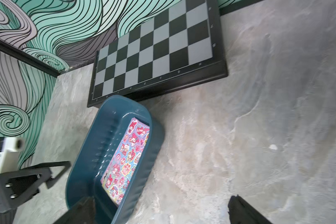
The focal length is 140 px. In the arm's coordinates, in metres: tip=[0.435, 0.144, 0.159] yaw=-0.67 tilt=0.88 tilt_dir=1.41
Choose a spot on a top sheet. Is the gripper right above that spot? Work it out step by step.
Top sheet: pixel (126, 160)
Spot straight below the gripper: (209, 182)
Offset right in the picture ≈ -0.178 m
Offset up in the picture ≈ 0.033 m
Picture right, in the arm's axes = (cos(yaw), sin(yaw)) = (cos(-0.67), sin(-0.67)) = (0.784, -0.621)
Picture up, in the arm's axes = (-sin(yaw), cos(yaw)) = (0.621, 0.784)
Move = offset right × picture right + offset up × picture up = -0.178 × (0.784, -0.621) + 0.033 × (0.621, 0.784) = (-0.119, 0.136) m
Target = tip + move = (0.435, 0.144) + (-0.119, 0.136) = (0.316, 0.280) m
Distance to move = √((-0.119)² + 0.136²) = 0.181 m
Lined up (within 0.02 m)? 0.181 ≥ 0.02, so no
